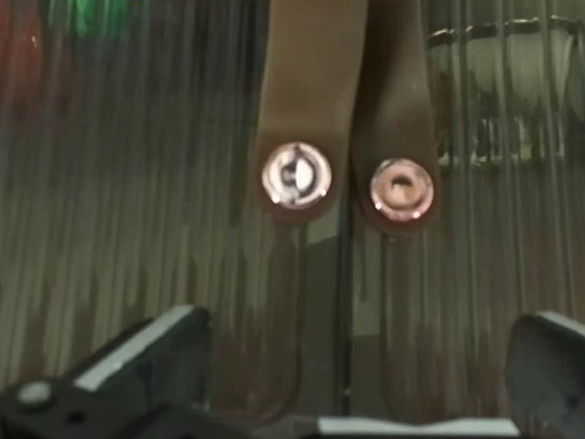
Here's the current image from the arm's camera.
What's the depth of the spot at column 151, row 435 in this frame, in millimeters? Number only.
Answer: 95
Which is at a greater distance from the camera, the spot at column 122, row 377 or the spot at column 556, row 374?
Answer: spot at column 556, row 374
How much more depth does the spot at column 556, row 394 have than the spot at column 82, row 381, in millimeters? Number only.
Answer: 30
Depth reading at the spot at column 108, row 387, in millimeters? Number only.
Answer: 110
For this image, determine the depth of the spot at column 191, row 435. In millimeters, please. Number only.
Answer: 90
